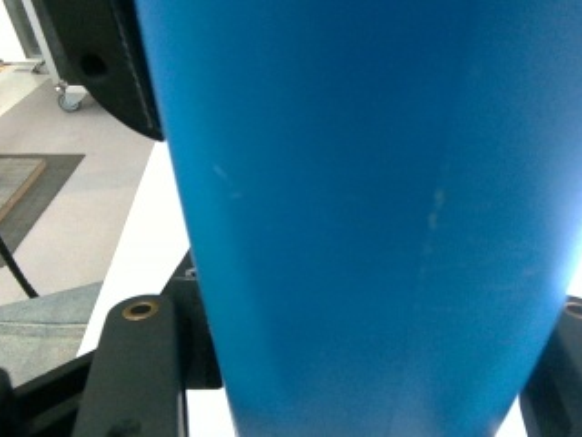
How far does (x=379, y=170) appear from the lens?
38mm

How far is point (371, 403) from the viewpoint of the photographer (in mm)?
60

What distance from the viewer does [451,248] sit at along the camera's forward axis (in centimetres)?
4.3

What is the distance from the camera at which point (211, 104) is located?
0.125 feet

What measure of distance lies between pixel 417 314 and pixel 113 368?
0.152 ft

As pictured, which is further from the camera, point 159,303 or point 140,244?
point 140,244

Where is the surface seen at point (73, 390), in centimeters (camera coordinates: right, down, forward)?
(-3.9, 3.1, 7.1)

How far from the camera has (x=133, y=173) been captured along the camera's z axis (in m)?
1.42

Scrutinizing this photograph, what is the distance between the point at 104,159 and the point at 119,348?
1.60 meters

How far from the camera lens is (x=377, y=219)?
0.04 metres

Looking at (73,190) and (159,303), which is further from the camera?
(73,190)

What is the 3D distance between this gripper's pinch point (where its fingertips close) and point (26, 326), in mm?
283

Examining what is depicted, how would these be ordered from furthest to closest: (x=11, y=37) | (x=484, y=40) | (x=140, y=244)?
(x=11, y=37) > (x=140, y=244) > (x=484, y=40)

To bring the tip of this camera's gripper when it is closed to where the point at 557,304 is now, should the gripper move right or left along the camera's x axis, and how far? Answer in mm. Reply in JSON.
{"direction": "right", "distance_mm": 27}

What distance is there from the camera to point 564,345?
0.211 feet

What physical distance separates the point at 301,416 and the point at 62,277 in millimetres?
1155

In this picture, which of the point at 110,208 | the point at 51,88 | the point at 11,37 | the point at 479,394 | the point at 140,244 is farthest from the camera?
the point at 11,37

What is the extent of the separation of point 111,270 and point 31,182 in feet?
4.58

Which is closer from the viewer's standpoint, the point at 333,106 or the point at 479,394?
the point at 333,106

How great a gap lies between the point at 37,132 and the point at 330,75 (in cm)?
196.4

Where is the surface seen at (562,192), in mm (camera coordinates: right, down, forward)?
(29, -3, 41)

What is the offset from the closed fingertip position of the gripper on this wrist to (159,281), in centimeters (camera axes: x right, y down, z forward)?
(-8.3, 2.8, 10.5)

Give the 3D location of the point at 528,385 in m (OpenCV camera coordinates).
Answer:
(0.044, 0.031, 0.072)

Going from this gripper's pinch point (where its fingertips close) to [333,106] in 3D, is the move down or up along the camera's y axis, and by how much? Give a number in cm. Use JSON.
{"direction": "up", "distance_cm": 1.6}

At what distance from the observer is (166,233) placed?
0.25m

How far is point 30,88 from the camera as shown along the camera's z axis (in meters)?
1.99

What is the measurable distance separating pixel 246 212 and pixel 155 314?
4.2 centimetres
